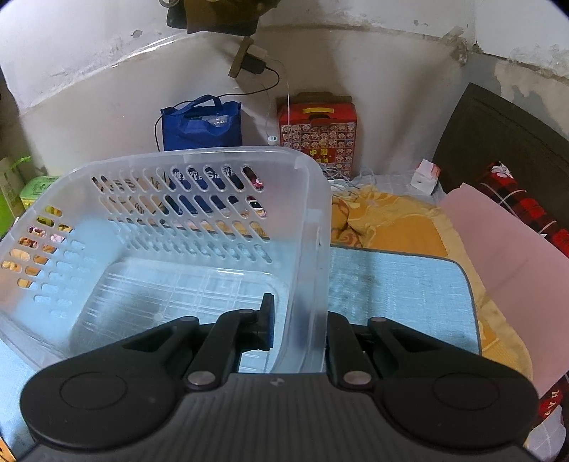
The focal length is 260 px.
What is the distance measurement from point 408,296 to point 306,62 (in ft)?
2.523

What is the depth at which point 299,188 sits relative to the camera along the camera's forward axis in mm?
181

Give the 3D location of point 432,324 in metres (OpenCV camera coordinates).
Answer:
(0.138, 0.081, 0.210)

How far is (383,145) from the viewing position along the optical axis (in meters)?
0.935

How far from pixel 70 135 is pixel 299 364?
1124 mm

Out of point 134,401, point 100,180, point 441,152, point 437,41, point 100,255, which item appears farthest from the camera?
point 441,152

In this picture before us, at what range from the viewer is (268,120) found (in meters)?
0.832

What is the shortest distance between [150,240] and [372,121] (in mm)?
874

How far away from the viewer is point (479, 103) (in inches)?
26.37

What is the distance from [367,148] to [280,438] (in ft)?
3.386

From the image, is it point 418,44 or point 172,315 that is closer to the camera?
point 172,315

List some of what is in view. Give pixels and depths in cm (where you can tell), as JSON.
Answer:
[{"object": "pink sheet", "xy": [498, 256], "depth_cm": 46.2}, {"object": "red patterned box", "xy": [317, 132], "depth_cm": 83.3}, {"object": "red plaid cushion", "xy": [523, 203]}, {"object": "blue tote bag", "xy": [203, 124], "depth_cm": 68.5}, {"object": "clear plastic basket", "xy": [228, 160]}, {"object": "light blue mat", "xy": [398, 295], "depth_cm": 23.6}]

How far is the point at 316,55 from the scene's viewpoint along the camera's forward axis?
68.5 centimetres

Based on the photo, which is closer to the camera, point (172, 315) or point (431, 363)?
point (431, 363)

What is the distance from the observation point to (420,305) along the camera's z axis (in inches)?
8.92

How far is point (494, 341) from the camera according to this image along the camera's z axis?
37.5 centimetres

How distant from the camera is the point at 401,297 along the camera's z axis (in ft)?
0.769

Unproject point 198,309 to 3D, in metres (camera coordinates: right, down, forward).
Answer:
(-0.078, 0.064, 0.225)
